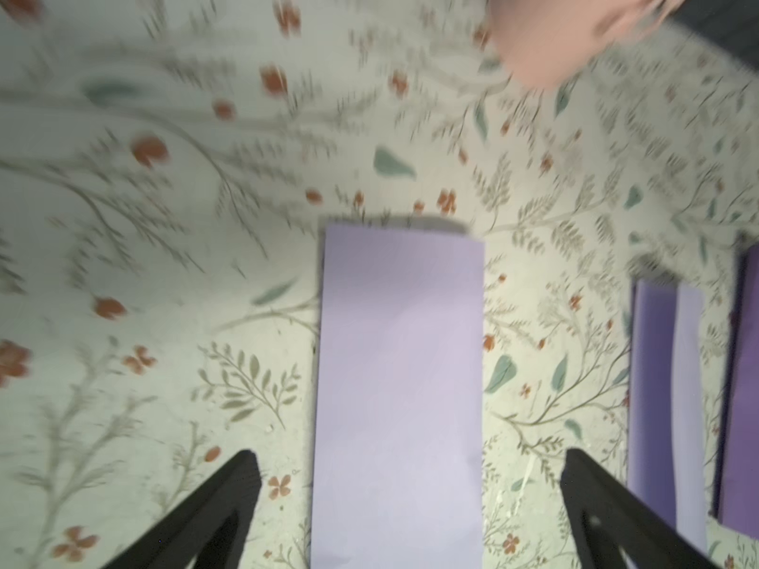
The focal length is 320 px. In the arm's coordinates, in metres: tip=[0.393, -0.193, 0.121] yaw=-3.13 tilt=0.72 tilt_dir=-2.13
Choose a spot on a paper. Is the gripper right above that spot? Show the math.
Paper: pixel (397, 394)
Where the gripper would land: (332, 393)
Error right in the image ~ 0.042 m
Error up in the image ~ -0.004 m
Image right, in the arm's axes = (cos(yaw), sin(yaw)) = (cos(-3.13), sin(-3.13)) = (-1.000, -0.012)
Image up, in the arm's axes = (-sin(yaw), cos(yaw)) = (0.012, -1.000)
Move = error right * image right + error up * image up = 0.042 * (-1.000, -0.012) + (-0.004) * (0.012, -1.000) = (-0.042, 0.003) m
New position = tip + move = (0.393, -0.193) + (-0.042, 0.003) = (0.351, -0.190) m
Distance to move = sqrt((-0.042)**2 + 0.003**2) = 0.042 m
Lined up (within 0.02 m)? 0.042 >= 0.02, so no
